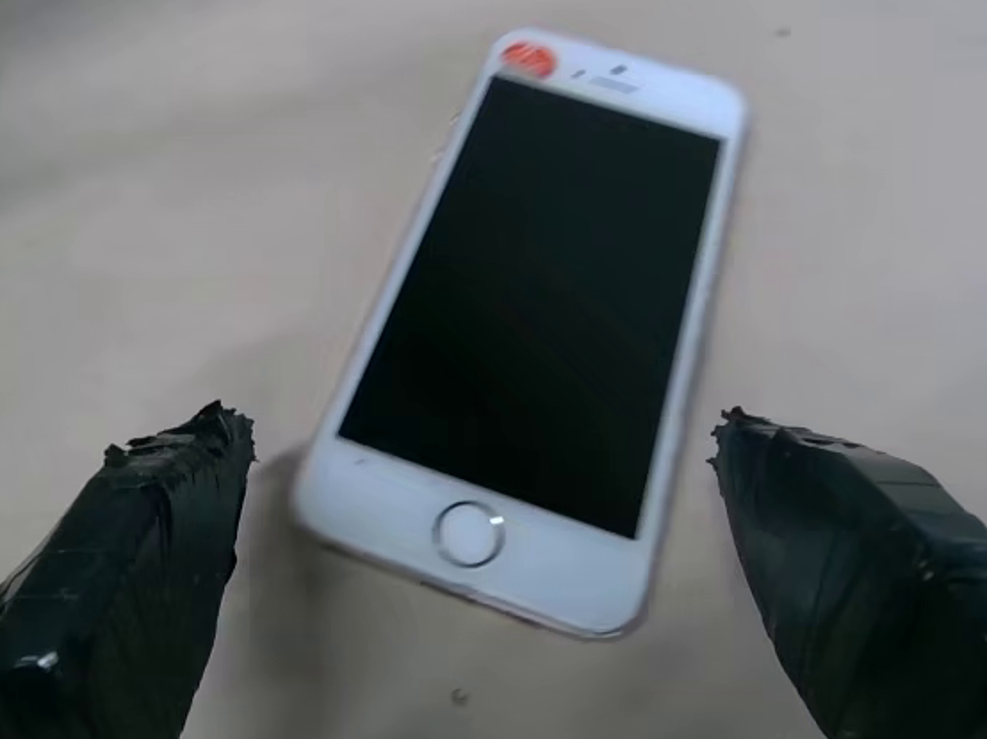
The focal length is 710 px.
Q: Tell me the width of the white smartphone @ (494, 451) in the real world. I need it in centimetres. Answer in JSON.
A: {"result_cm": 5.2}
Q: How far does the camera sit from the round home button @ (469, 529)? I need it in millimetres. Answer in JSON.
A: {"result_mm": 101}
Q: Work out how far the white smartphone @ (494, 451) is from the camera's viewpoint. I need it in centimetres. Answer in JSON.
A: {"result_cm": 10.7}
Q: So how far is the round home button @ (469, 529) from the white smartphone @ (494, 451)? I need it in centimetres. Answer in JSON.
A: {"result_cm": 1.3}
